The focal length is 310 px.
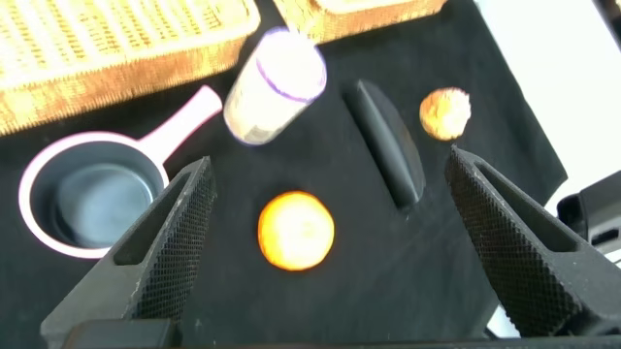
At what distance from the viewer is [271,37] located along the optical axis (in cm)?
25.3

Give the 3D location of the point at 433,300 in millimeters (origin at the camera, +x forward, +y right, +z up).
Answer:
(400, 165, -163)

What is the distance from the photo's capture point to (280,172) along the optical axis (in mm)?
345

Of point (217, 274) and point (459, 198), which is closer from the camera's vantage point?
point (459, 198)

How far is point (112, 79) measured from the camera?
253 mm

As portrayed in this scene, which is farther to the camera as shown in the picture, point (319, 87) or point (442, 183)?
point (442, 183)

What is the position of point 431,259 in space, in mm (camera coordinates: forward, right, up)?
(418, 170, -115)

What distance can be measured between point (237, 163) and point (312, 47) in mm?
136

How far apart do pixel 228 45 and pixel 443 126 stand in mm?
336

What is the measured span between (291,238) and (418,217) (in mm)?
220

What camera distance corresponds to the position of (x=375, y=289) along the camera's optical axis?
36.2 centimetres

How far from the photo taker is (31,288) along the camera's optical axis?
224 millimetres

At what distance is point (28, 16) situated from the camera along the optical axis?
10.53 inches

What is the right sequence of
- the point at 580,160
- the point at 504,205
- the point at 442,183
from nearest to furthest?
the point at 504,205 → the point at 442,183 → the point at 580,160

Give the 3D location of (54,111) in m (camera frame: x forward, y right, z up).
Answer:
(0.253, -0.203, 0.050)

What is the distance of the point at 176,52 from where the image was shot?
10.53 inches

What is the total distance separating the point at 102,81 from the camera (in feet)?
0.81

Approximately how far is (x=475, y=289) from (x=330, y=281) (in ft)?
0.82

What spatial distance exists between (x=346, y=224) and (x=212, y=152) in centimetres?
17.2

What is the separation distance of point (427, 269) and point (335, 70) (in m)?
0.29

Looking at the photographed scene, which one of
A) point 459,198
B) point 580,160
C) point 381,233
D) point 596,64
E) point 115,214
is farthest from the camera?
point 580,160

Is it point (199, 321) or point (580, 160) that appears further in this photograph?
point (580, 160)

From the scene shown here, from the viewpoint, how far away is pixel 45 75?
208mm
